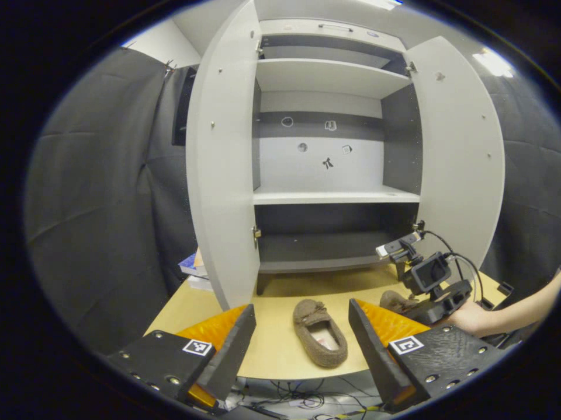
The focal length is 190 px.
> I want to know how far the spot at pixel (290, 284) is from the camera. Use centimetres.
Depth: 57.0 centimetres.
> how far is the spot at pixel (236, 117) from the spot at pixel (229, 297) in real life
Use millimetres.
It comes to 333 millimetres.
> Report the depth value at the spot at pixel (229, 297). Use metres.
I'd say 0.253 metres.
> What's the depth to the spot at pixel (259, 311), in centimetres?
Approximately 45.1 centimetres.
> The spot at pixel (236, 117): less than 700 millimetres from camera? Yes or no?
Yes
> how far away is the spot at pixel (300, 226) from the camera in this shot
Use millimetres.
Maybe 693 millimetres.
